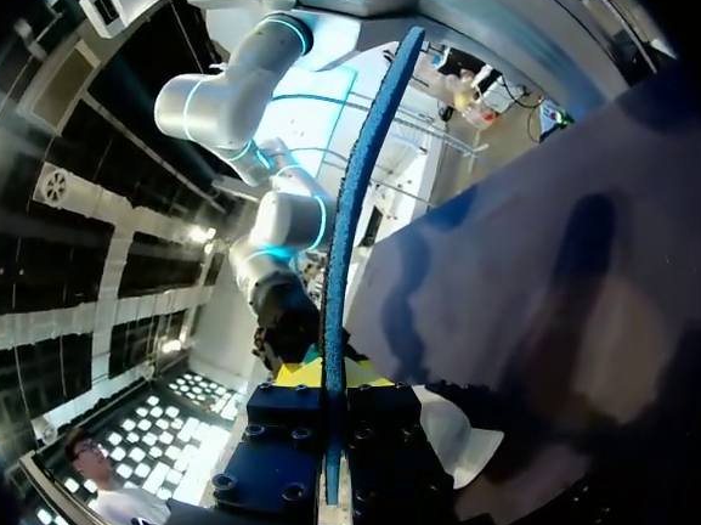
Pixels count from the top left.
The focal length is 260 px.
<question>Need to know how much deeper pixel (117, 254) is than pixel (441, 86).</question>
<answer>It's 1.12 meters farther away.</answer>
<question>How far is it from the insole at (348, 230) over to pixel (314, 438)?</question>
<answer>I get 0.07 meters.</answer>
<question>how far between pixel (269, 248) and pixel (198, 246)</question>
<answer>About 6.83 meters.</answer>
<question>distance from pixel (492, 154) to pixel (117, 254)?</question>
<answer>Approximately 5.64 meters.</answer>
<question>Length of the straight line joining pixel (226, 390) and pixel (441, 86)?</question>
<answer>Around 8.48 meters.</answer>
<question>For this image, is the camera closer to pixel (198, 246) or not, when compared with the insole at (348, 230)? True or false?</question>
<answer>False.</answer>
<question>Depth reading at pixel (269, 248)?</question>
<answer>Looks like 0.43 meters.</answer>
